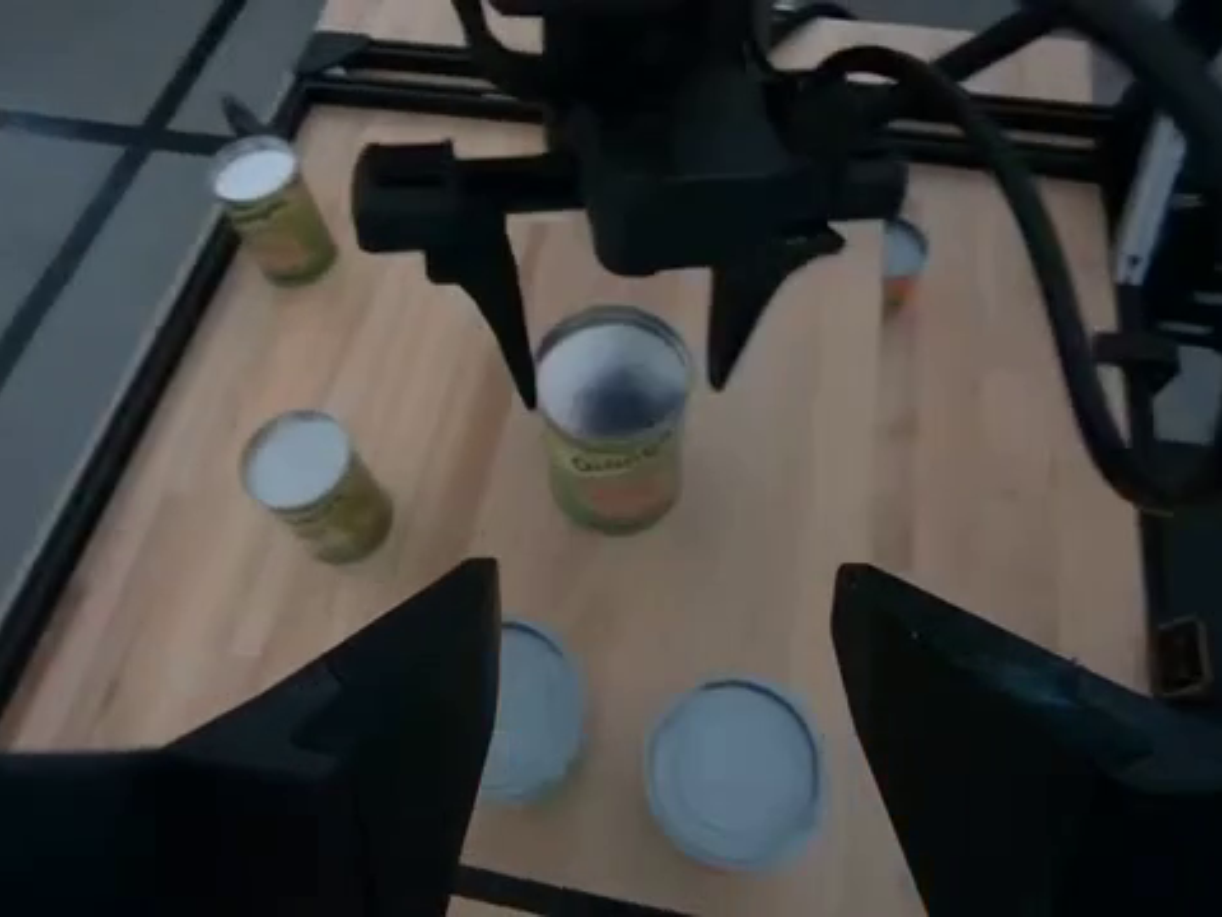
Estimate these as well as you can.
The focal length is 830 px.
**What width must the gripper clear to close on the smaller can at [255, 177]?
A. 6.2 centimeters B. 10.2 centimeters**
A. 6.2 centimeters

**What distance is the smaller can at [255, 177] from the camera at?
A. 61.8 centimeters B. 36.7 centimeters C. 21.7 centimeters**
A. 61.8 centimeters

